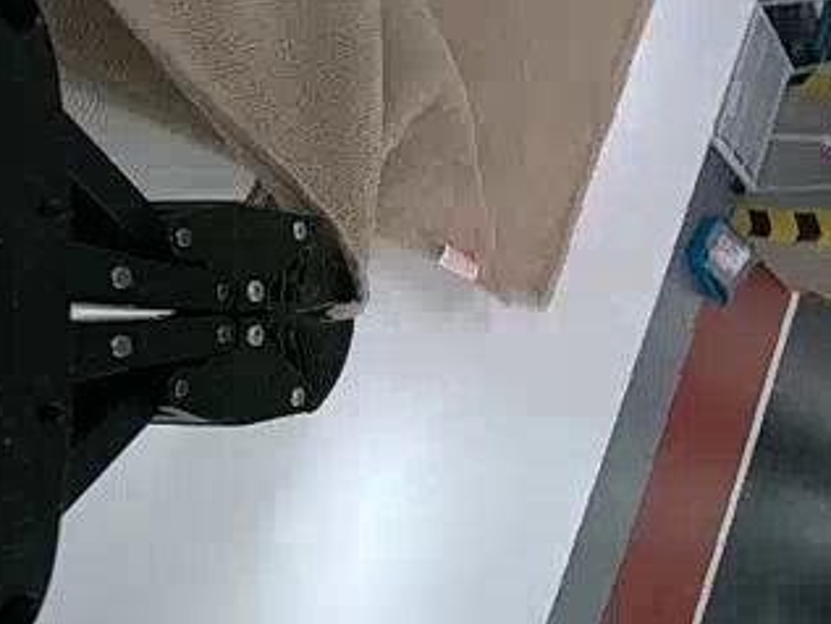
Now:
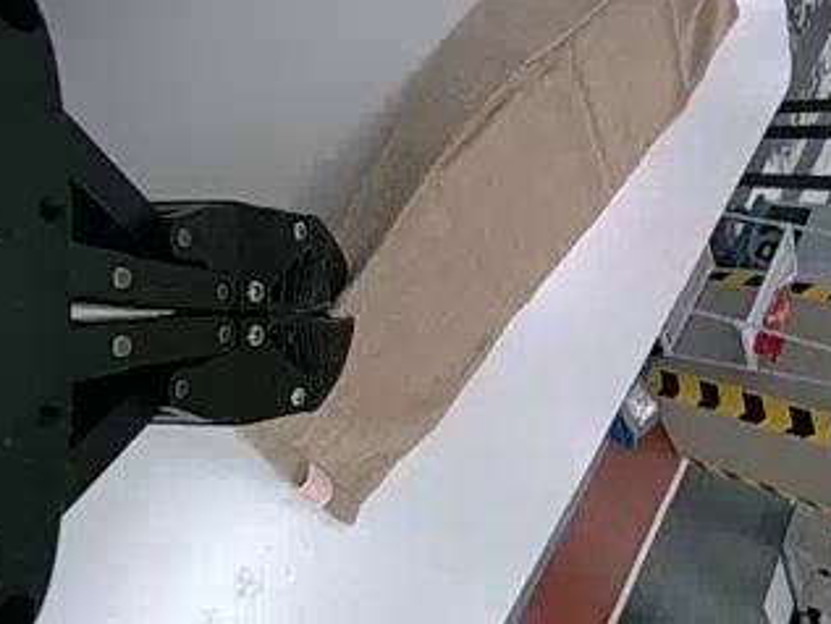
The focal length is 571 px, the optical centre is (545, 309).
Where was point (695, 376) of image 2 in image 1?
[788, 209]
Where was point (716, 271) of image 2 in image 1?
[795, 73]
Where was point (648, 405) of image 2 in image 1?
[739, 253]
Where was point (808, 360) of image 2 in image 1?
out of view
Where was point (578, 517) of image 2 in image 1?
[685, 383]
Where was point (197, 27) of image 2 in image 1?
out of view
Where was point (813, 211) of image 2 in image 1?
out of view
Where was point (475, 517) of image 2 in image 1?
[447, 599]
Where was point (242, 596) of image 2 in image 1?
out of view
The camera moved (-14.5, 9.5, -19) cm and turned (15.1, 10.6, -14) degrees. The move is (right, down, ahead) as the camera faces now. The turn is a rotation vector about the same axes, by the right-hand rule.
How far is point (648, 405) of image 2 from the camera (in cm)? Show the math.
In image 1: (739, 253)
Lens distortion: small
Corrected for the turn = (739, 253) rotated by (-15.1, -10.6, 14) degrees = (619, 438)
Disparity in y = 438 − 405 = 33 px
Pixels from centre = 438 − 309 = 129 px
Depth = (focal length × move down − pixels from centre × move ahead) ÷ disparity = (571 × 9.5 − 129 × (-19)) ÷ 33 = (5424.5 − (-2451)) ÷ 33 = 7875.5 ÷ 33 = 238.7 cm
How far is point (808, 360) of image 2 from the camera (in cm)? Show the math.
In image 1: out of view, so can't triangulate
Depth by eye ≈ 233.3 cm
